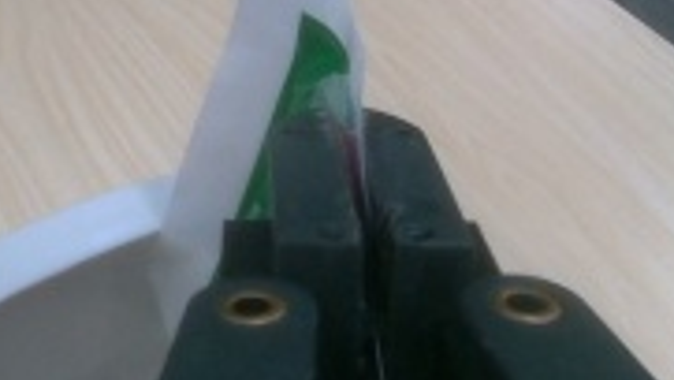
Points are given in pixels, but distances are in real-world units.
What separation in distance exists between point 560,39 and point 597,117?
0.064m

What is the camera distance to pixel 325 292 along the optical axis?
0.079 meters

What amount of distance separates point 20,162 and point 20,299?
0.253 metres

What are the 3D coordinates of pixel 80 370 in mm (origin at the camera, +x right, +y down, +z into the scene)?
(-43, 30, 134)

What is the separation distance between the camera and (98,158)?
36.4 centimetres

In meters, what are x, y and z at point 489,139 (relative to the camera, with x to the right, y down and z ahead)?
(0.076, -0.026, 0.415)

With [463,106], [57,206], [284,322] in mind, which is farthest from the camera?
[463,106]

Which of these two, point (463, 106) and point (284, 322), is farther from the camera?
point (463, 106)

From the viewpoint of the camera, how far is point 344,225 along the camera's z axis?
0.082m

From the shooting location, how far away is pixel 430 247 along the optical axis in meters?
0.079

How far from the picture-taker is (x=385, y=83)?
1.411ft

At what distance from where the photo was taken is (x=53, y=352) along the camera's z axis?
12.5 centimetres

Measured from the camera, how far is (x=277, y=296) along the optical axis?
7.2 cm

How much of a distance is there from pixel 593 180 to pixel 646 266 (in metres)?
0.050

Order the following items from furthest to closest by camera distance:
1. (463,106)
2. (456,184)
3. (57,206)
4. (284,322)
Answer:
(463,106) → (456,184) → (57,206) → (284,322)

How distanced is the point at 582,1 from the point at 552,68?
0.077m

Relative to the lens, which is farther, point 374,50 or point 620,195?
point 374,50

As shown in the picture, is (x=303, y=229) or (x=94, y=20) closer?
(x=303, y=229)

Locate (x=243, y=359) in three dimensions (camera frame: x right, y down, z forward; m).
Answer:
(-0.007, 0.013, 0.064)

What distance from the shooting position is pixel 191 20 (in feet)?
1.427

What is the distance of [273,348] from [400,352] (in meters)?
0.018

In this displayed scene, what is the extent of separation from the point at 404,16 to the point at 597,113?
0.390 feet

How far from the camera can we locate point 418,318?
0.080 m
